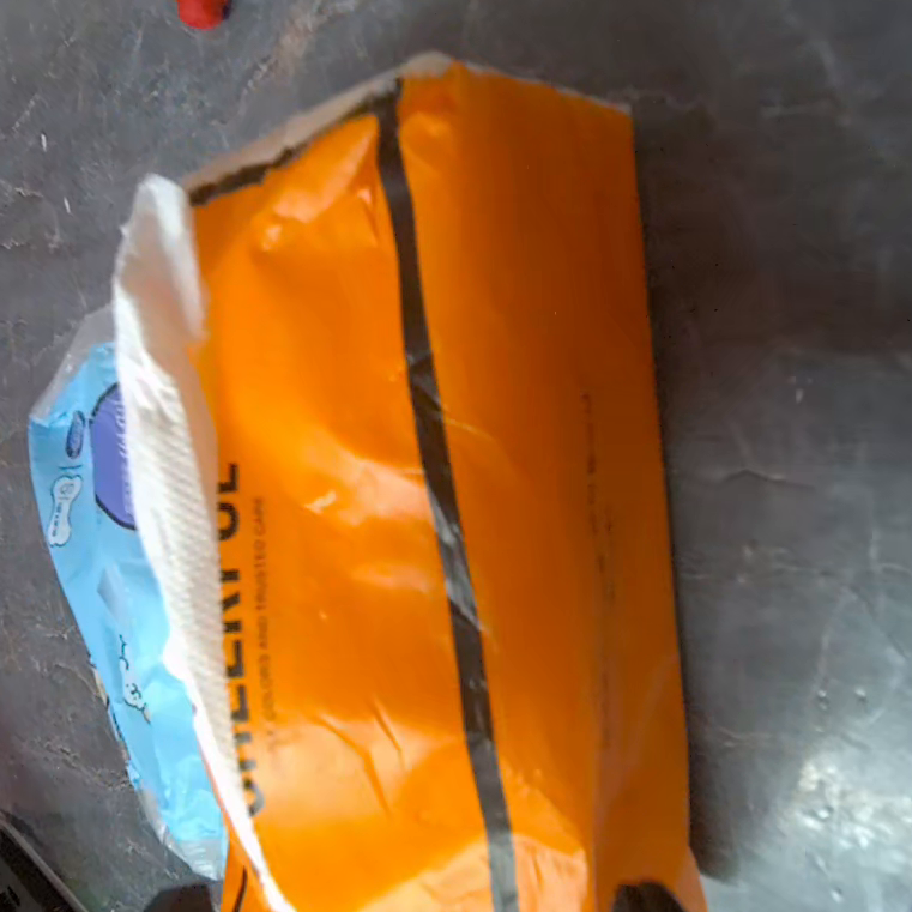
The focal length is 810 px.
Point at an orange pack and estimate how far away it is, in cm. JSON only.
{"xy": [384, 333], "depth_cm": 11.7}
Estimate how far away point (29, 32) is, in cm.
32.9
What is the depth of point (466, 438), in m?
0.115
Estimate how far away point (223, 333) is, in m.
0.129
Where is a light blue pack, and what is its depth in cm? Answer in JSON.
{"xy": [80, 469], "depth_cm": 24.7}
